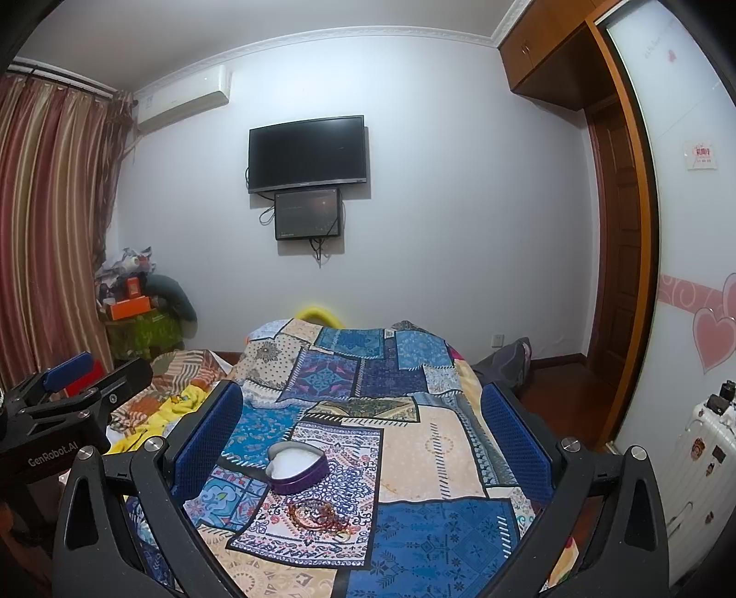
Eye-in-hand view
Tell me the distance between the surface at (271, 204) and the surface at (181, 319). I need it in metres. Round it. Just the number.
1.06
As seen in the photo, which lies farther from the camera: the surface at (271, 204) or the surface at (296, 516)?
surface at (271, 204)
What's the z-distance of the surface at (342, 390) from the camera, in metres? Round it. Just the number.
0.78
